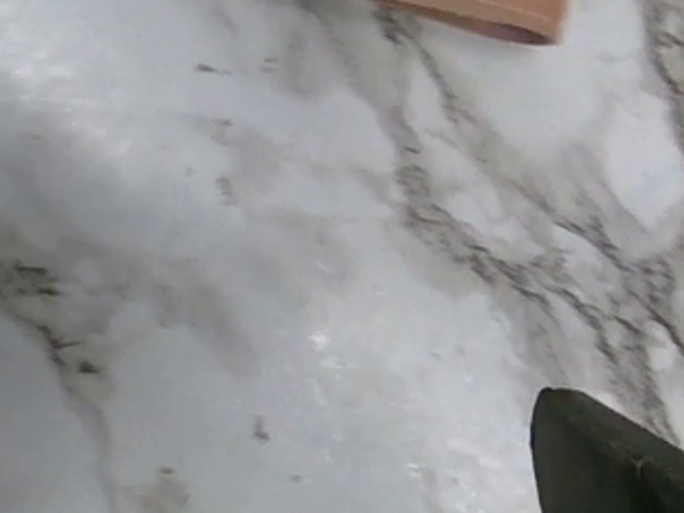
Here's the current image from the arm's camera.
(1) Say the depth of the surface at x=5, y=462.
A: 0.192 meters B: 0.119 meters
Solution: A
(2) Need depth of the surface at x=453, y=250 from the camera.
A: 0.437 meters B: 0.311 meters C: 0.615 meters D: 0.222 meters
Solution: D
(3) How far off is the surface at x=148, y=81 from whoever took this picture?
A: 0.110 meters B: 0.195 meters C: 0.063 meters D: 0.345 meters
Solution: B
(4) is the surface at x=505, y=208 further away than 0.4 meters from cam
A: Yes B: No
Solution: B
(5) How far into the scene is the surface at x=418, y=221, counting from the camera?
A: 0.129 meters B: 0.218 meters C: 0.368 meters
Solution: B
